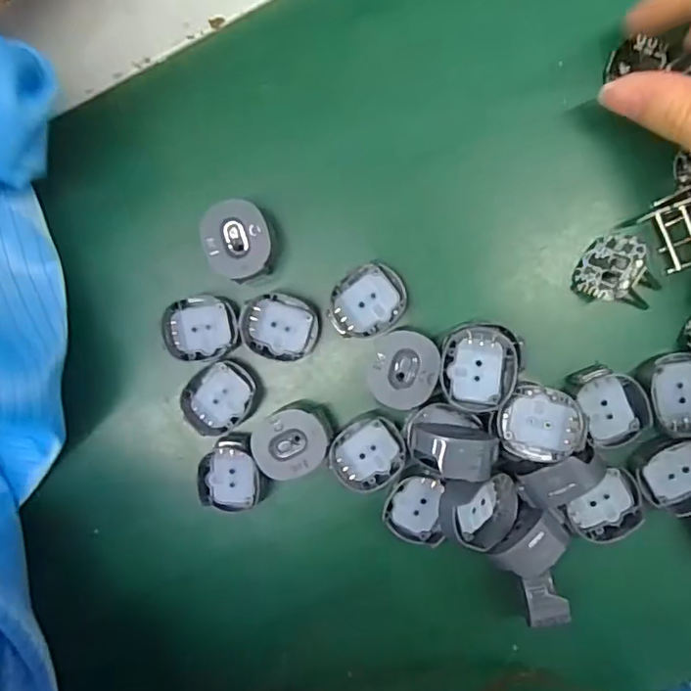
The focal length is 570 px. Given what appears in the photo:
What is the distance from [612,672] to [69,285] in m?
0.255

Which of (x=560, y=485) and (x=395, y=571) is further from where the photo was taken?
(x=395, y=571)

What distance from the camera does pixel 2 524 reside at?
0.215m

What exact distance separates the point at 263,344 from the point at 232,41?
0.375 ft

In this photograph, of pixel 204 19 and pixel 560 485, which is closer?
pixel 560 485

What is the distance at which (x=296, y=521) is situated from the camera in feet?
0.745

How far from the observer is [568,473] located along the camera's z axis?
189mm

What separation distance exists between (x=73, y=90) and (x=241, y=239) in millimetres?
88

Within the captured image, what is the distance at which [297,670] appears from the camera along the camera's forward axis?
217 millimetres

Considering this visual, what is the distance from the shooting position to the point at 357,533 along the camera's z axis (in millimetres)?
223

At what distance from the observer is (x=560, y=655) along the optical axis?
219mm

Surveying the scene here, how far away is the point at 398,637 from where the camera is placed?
0.699 feet

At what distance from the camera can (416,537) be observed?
213mm

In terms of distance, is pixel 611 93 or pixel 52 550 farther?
pixel 52 550

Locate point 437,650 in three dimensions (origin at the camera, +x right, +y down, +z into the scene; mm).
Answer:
(34, 113, 213)

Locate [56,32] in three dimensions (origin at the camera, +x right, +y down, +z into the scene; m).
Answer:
(-0.110, -0.119, 0.217)

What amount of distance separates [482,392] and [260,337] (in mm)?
83

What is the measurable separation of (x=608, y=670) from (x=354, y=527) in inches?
4.35

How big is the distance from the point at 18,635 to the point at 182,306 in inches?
5.05

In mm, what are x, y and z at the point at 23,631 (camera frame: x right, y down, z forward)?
(-113, 101, 201)

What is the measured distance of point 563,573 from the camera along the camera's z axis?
222 millimetres
